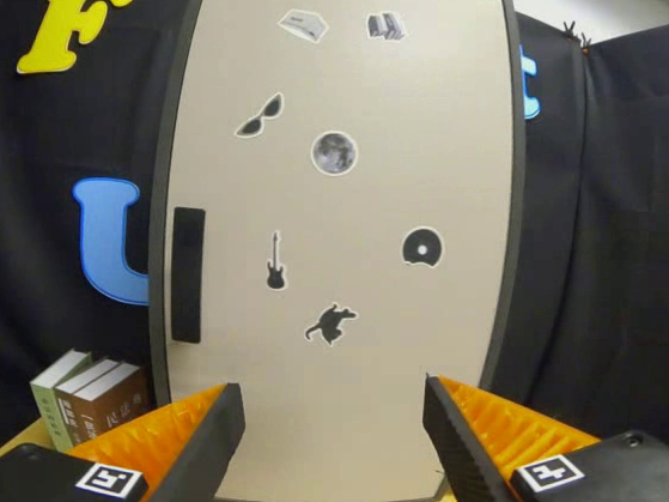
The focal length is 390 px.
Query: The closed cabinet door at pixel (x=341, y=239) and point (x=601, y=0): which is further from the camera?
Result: point (x=601, y=0)
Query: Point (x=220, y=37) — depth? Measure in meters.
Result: 0.329m
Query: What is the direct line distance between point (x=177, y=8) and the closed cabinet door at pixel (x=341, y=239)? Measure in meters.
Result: 0.763m
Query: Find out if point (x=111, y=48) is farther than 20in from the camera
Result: yes
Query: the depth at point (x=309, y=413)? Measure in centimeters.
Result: 40.2cm
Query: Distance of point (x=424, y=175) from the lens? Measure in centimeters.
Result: 37.5cm
